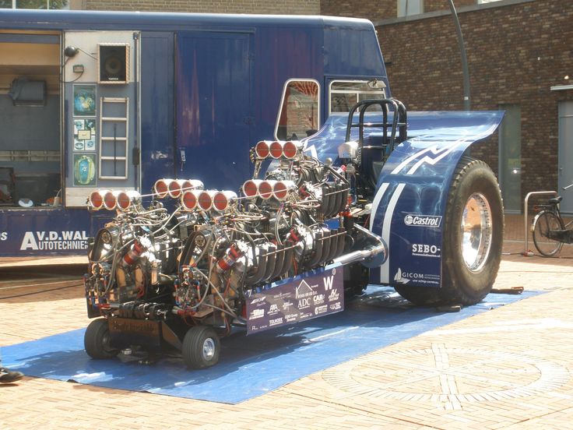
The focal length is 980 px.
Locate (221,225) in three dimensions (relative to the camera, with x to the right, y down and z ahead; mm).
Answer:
(-490, 79, 7402)

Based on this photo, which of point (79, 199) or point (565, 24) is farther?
point (565, 24)

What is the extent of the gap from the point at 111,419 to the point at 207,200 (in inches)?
76.2

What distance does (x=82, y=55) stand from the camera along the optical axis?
12.2 m

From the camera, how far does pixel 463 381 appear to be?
683 centimetres

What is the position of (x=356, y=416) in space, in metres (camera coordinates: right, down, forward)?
(0.43, 1.24, 6.04)

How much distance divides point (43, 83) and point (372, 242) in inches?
280

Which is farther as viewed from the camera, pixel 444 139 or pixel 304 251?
pixel 444 139

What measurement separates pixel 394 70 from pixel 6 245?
18.4 meters

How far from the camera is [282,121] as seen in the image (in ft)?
42.5

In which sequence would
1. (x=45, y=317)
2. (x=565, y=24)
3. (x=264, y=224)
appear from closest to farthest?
1. (x=264, y=224)
2. (x=45, y=317)
3. (x=565, y=24)

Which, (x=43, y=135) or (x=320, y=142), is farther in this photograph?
(x=43, y=135)

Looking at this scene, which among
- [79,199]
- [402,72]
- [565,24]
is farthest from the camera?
[402,72]

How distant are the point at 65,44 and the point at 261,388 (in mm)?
6874

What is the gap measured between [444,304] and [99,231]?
3.68m

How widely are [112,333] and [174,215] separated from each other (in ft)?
3.48

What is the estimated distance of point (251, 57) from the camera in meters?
12.7

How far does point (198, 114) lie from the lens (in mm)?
12539

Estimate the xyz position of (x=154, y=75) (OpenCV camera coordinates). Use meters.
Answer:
(-1.67, -1.76, 12.45)

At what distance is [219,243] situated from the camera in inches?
288

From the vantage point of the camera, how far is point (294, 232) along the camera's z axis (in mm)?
7996

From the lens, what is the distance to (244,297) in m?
7.44

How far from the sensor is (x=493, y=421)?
19.2 feet
